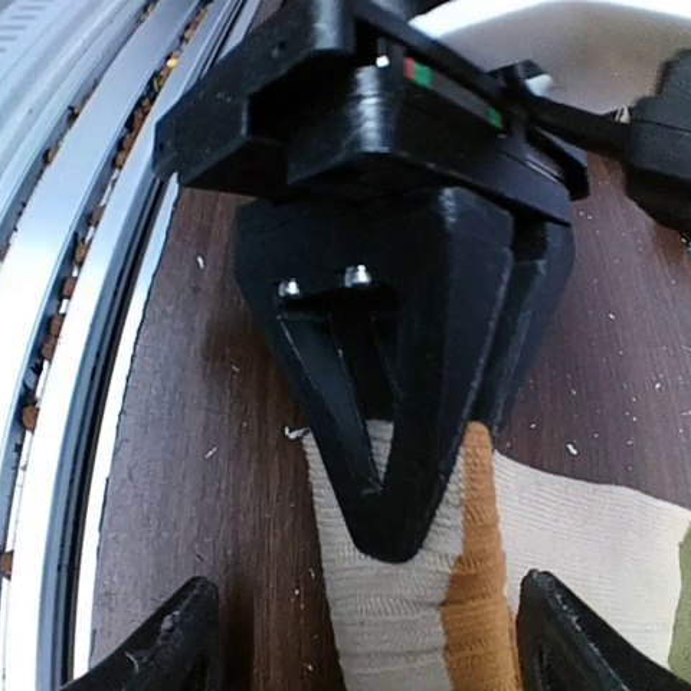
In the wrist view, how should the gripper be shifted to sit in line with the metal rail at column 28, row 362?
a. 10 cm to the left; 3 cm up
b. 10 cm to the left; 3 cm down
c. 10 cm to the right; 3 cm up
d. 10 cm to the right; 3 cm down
a. 10 cm to the left; 3 cm up
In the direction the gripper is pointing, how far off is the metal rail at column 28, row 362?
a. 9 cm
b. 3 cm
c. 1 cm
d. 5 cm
d. 5 cm
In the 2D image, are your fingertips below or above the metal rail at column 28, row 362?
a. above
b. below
b. below
